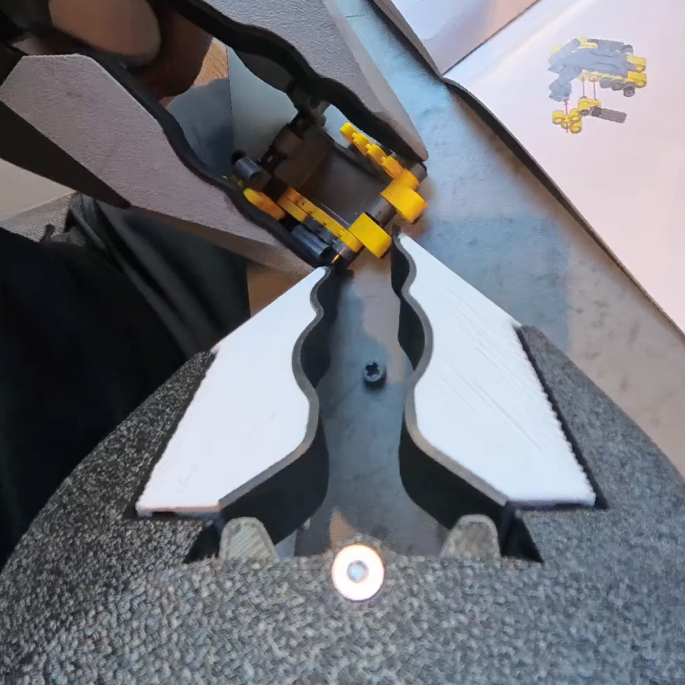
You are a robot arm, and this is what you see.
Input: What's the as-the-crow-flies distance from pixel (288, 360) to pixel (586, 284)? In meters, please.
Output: About 0.094 meters.
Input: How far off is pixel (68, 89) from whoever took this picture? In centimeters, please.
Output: 11.2 centimeters from the camera.
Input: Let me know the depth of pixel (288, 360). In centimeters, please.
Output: Its depth is about 9.0 centimeters.
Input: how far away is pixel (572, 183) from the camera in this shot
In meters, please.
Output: It's about 0.122 meters away.
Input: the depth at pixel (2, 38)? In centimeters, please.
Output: Around 11.2 centimeters.
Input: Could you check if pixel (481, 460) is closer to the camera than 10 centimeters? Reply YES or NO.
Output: YES
